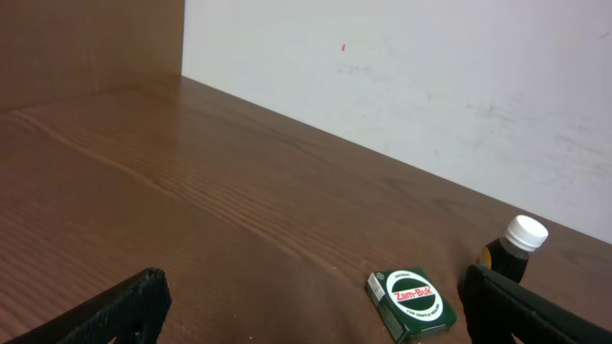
hmm, the dark green Zam-Buk ointment box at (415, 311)... left of my hand or right? right
hmm, the white cap... left of my hand or right? right
Guess how far the white cap is from the lens. Answer in cm. Leave out the unit. 28.1
tcp to the dark green Zam-Buk ointment box along the approach axis, how far
Answer in cm. Leave out the unit. 12.6
on the wrist cam picture how far up or down is the dark green Zam-Buk ointment box from where the fingers aim
Answer in cm. down: 16.3
